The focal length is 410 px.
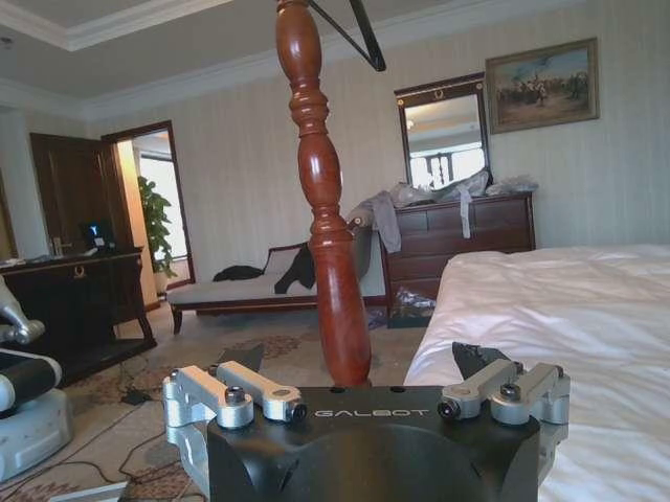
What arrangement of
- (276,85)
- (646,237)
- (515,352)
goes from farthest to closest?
1. (276,85)
2. (646,237)
3. (515,352)

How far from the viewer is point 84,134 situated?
462.1cm

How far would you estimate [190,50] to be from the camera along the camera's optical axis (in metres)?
3.68

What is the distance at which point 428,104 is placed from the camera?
355.2 centimetres

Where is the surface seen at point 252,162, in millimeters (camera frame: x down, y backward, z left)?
(-939, -4136, 847)

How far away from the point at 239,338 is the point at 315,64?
288.5 cm

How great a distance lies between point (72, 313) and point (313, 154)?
281.1 cm

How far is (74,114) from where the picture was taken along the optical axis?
4512 mm

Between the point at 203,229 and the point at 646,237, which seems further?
the point at 203,229

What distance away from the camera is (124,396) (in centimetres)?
233.7

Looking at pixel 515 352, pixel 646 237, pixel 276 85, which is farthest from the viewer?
pixel 276 85

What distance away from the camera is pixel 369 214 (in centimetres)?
326.1

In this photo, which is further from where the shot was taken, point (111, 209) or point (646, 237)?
point (111, 209)

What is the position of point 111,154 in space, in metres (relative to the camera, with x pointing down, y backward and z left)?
(-1.155, -4.637, 2.556)

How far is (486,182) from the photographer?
322.5 cm

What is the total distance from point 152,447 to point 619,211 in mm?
3604

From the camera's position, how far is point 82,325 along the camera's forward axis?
9.669 ft

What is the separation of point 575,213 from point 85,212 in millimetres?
4721

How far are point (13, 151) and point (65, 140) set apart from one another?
458mm

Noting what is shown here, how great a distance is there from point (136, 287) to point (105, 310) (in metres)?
0.29

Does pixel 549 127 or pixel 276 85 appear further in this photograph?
pixel 276 85

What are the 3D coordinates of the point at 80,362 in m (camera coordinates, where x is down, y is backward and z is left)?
(0.746, -2.865, 1.803)

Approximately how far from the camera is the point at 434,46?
11.520 feet
